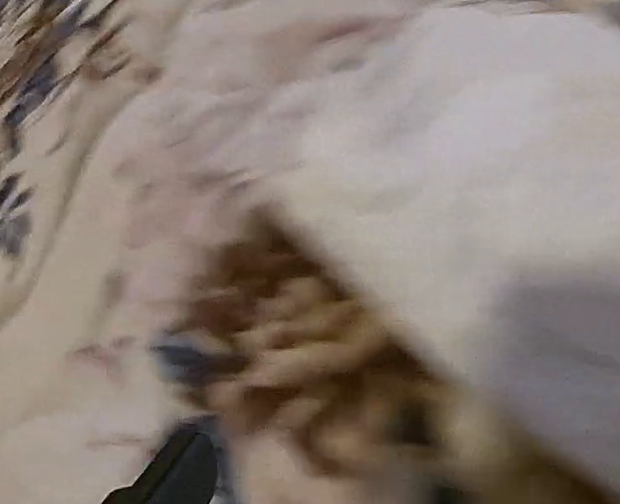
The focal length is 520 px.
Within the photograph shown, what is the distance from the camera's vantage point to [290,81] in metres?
0.274

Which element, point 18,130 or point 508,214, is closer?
point 508,214

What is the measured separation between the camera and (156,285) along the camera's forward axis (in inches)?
9.88

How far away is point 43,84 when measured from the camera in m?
0.346

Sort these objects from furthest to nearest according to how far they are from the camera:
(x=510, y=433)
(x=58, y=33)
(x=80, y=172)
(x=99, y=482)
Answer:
(x=58, y=33) → (x=80, y=172) → (x=99, y=482) → (x=510, y=433)

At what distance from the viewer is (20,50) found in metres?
0.382

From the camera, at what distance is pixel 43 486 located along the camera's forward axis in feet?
0.766

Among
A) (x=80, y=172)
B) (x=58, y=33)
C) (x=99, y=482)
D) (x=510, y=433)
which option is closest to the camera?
(x=510, y=433)

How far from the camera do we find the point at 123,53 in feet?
1.076

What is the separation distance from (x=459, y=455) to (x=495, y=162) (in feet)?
0.387

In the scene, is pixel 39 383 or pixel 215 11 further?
pixel 215 11

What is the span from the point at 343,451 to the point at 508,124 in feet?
0.496

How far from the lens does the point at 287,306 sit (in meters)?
0.226

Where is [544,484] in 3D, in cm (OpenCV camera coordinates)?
(8.7, 9.0, 16.8)

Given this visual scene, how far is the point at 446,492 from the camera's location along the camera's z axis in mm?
178

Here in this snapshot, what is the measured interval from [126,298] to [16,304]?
0.296ft

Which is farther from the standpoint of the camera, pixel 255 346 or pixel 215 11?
pixel 215 11

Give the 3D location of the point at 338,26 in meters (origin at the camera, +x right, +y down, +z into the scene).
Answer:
(0.011, -0.132, 0.281)

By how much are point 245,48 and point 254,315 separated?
0.164 m

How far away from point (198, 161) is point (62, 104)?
0.472ft

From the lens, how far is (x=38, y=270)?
0.281 m

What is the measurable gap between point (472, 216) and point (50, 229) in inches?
9.58

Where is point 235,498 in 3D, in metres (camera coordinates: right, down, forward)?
(-0.036, 0.103, 0.201)
